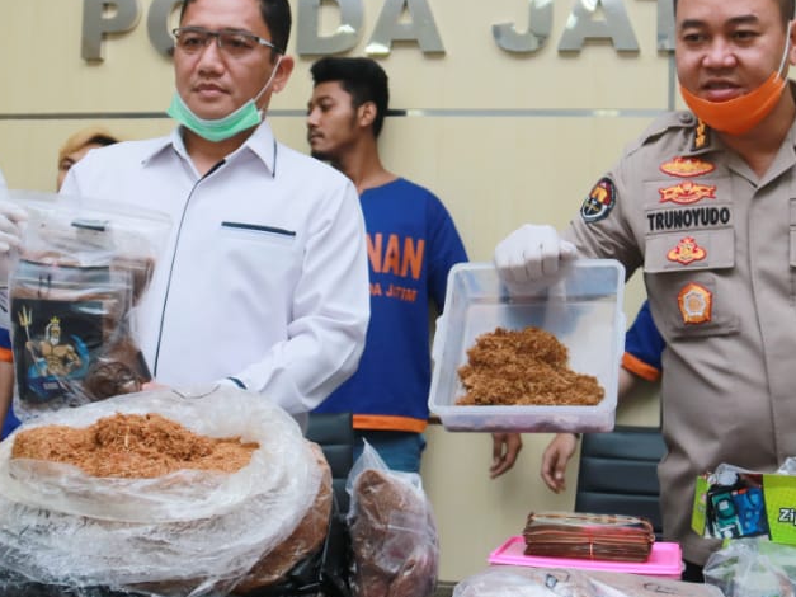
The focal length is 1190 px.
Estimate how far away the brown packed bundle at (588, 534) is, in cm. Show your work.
Opposite edges: (522, 532), (655, 540)
Real size ≈ 16.9 cm
Size in pixels = sqrt((655 - 522)^2 + (540 - 532)^2) = 133 px
Depth = focal length * real size / size in pixels = 1190 * 16.9 / 133 = 151.2 cm
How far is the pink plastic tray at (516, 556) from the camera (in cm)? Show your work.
Opposite edges: (493, 550), (685, 565)
Real size ≈ 24.1 cm
Size in pixels = sqrt((685 - 493)^2 + (565 - 550)^2) = 193 px
Depth = focal length * real size / size in pixels = 1190 * 24.1 / 193 = 148.6 cm
